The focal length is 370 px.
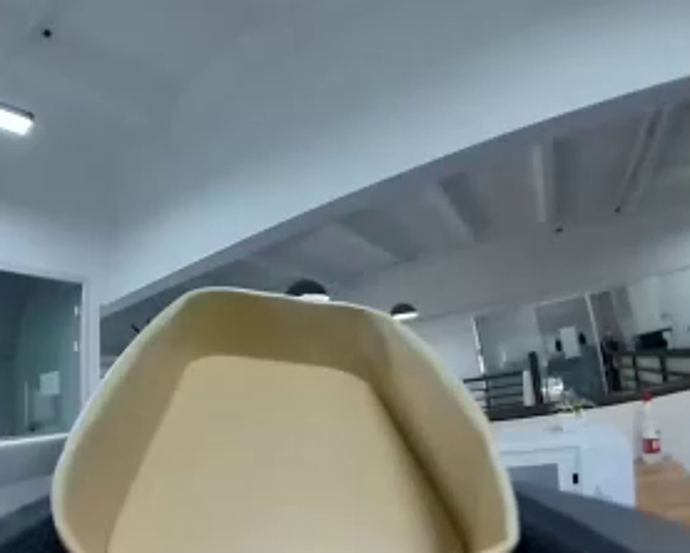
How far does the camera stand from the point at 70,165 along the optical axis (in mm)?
2930

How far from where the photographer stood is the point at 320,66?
213.7 centimetres

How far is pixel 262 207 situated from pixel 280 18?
1405 millimetres

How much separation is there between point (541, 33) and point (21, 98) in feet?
11.46

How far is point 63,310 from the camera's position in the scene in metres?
2.87

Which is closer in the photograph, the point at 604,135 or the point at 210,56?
the point at 210,56

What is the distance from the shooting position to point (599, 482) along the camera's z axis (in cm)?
57.9

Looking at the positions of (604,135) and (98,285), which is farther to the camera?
(604,135)

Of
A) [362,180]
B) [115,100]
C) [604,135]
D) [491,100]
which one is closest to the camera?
[491,100]

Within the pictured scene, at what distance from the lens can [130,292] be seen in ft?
9.05

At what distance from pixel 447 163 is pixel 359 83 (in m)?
0.70

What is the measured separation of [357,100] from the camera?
1957 mm

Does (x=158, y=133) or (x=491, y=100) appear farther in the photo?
(x=158, y=133)

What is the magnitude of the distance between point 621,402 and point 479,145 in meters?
1.16

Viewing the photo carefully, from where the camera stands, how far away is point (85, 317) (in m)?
2.79

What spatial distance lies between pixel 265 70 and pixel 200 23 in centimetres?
58.1

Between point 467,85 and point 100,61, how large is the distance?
2490 millimetres

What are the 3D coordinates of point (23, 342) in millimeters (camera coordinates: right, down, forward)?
(-3305, 646, 3024)

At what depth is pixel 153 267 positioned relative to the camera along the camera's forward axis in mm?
2641

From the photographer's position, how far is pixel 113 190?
329.0 cm

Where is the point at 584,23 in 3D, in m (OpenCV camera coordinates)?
(1.100, -1.137, 1.431)

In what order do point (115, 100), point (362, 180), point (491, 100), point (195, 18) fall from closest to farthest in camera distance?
point (491, 100) → point (362, 180) → point (195, 18) → point (115, 100)

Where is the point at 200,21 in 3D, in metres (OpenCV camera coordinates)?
(-0.931, -1.776, 2.213)
